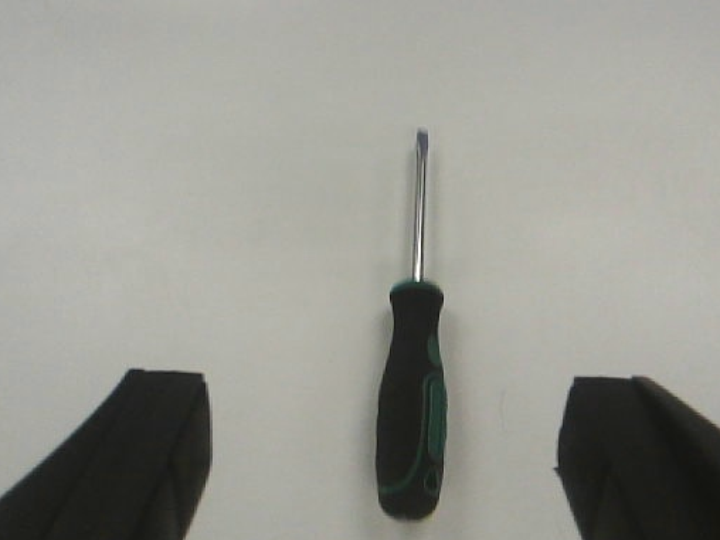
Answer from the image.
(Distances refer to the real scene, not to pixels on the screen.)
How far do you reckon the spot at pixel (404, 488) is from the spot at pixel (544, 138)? Estimated: 209 mm.
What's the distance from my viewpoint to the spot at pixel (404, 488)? 296 mm or so.
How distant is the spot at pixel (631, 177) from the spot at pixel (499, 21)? Looks like 135 mm.
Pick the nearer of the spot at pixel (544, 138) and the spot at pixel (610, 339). The spot at pixel (610, 339) is closer to the camera.
